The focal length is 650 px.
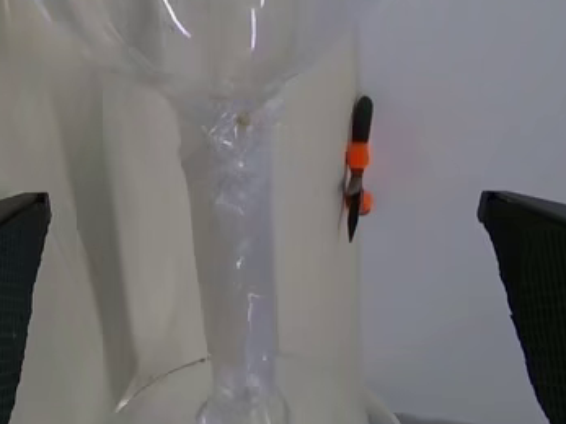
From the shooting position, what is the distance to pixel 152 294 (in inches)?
6.34

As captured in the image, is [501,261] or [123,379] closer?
[501,261]

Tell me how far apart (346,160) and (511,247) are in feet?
1.43

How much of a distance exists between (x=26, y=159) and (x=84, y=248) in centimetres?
2.7

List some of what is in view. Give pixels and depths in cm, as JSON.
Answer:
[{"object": "stem", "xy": [232, 234], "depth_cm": 11.2}]

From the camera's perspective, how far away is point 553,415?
8.8 centimetres

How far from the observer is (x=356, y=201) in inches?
22.26

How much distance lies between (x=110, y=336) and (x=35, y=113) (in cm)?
5.8

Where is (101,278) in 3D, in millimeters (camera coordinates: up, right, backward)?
(-14, -39, -136)

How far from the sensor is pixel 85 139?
0.402 ft

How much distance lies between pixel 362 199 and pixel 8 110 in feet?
1.63

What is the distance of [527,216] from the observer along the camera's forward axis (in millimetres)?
92

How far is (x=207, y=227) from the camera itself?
0.11 metres

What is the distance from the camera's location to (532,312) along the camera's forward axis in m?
0.09

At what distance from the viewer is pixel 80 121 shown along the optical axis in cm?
12.0

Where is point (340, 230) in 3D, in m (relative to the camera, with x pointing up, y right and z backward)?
(-0.014, 0.045, -0.536)
